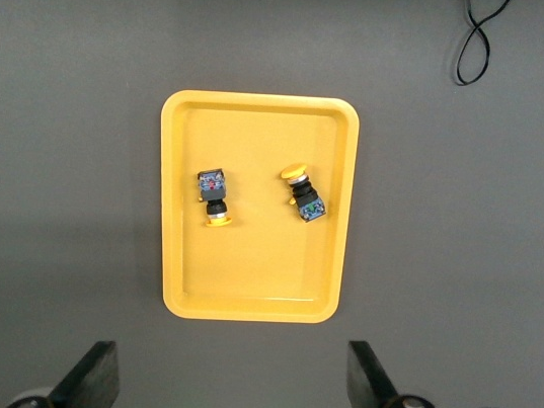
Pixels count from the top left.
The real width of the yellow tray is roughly 262 mm.
